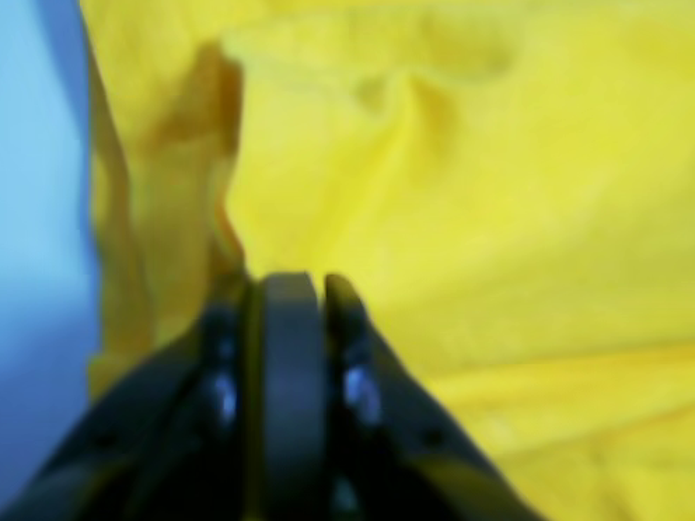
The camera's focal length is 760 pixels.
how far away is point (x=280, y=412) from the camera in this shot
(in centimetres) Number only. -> 9.4
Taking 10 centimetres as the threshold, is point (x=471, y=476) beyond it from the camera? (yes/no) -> No
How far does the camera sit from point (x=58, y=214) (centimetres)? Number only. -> 16.8
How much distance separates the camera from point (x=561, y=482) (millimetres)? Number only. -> 148
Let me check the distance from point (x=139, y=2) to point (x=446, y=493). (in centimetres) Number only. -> 12.8
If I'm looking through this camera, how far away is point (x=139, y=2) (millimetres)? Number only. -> 162
